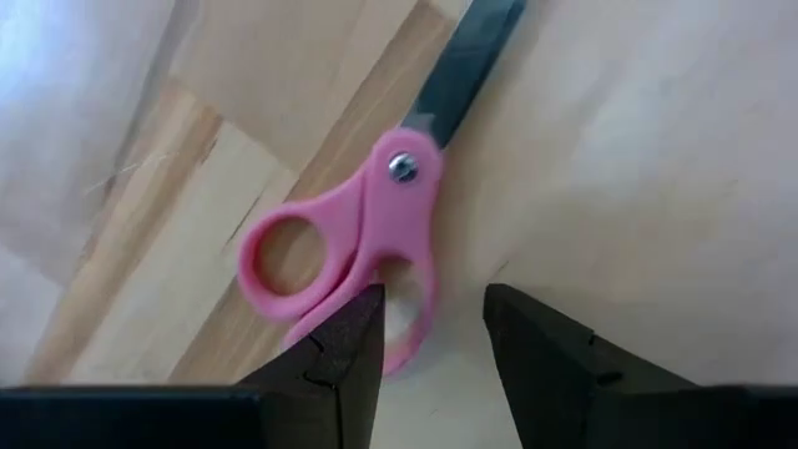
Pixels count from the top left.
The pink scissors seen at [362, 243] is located 29 mm from the end effector's fingertips.
